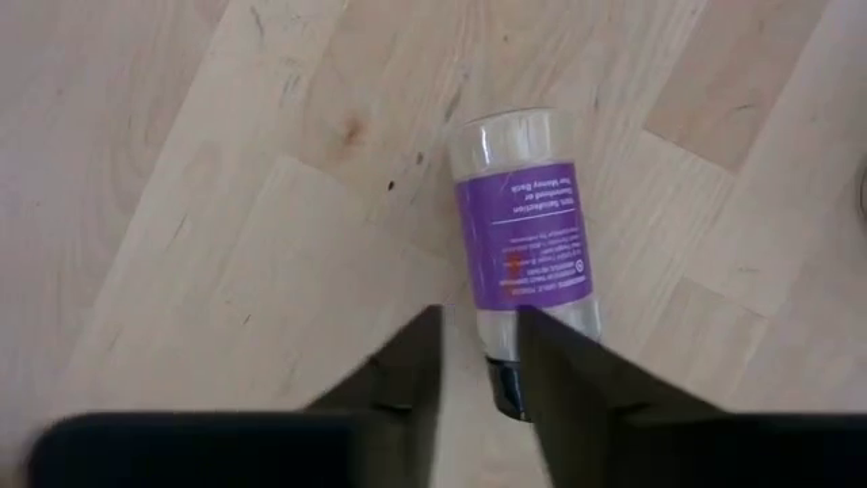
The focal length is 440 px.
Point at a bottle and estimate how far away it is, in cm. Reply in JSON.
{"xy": [510, 148], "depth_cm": 14.7}
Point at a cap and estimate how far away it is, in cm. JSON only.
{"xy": [504, 370], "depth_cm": 16.1}
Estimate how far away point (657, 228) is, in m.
0.194
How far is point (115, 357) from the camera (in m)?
0.195
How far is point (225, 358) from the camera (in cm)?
19.5
